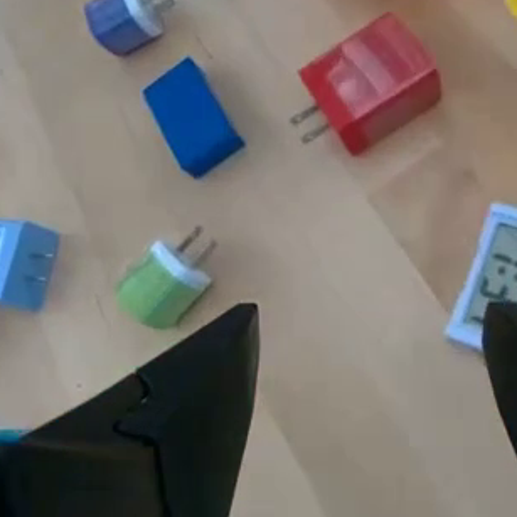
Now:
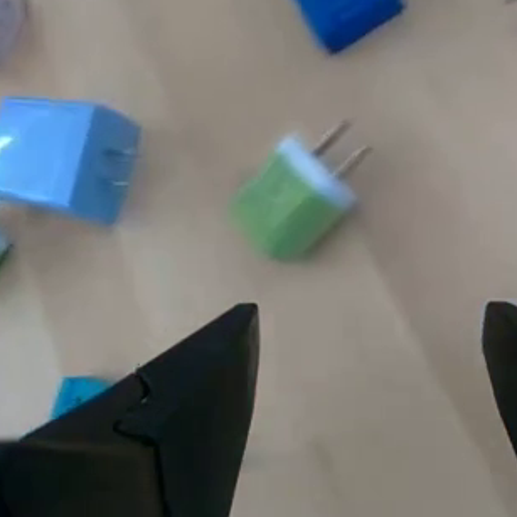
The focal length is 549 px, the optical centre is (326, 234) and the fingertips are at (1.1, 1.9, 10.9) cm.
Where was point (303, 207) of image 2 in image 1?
[171, 289]
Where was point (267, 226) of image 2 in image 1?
[146, 305]
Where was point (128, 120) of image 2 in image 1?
[50, 231]
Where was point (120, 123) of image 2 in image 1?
[43, 234]
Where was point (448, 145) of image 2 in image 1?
[271, 240]
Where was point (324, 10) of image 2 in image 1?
[186, 149]
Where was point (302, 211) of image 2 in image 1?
[170, 292]
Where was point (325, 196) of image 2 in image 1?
[186, 280]
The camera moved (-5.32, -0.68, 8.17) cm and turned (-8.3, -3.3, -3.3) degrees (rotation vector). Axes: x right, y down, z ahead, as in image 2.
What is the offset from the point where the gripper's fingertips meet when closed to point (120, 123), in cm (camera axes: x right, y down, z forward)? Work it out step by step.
Same point in image 1: (43, 234)
Lens distortion: small
Corrected for the turn = (43, 234) rotated by (8.3, 3.3, 3.3) degrees = (81, 140)
Shift in x = 81 − 120 = -39 px
Pixels from centre = 81 − 326 = -245 px
Depth = (focal length × move right − pixels from centre × move ahead) ÷ shift = (549 × (-5.32) − (-245) × 8.17) ÷ (-39) = (-2920.68 − (-2001.65)) ÷ (-39) = -919.03 ÷ (-39) = 23.6 cm
Right of the camera = (x − centre x) × depth ÷ focal length = (120 − 326) × 23.6 ÷ 549 = -8.9 cm
Down from the camera = (y − centre y) × depth ÷ focal length = (123 − 234) × 23.6 ÷ 549 = -4.8 cm
Offset = (right, down, depth) − fingertips = (-8.9, -4.8, 23.6) − (1.1, 1.9, 10.9) = (-10.0, -6.7, 12.7) cm
Is that point where the fingertips would close? no
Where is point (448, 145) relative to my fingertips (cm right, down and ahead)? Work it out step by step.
Same point in image 1: (271, 240)
Lens distortion: small
Corrected for the turn = (271, 240) rotated by (8.3, 3.3, 3.3) degrees = (305, 158)
Shift in x = 305 − 448 = -143 px
Pixels from centre = 305 − 326 = -21 px
Depth = (focal length × move right − pixels from centre × move ahead) ÷ shift = (549 × (-5.32) − (-21) × 8.17) ÷ (-143) = (-2920.68 − (-171.57)) ÷ (-143) = -2749.11 ÷ (-143) = 19.2 cm
Right of the camera = (x − centre x) × depth ÷ focal length = (448 − 326) × 19.2 ÷ 549 = 4.3 cm
Down from the camera = (y − centre y) × depth ÷ focal length = (145 − 234) × 19.2 ÷ 549 = -3.1 cm
Offset = (right, down, depth) − fingertips = (4.3, -3.1, 19.2) − (1.1, 1.9, 10.9) = (3.2, -5.0, 8.3) cm
Is that point where the fingertips would close? no
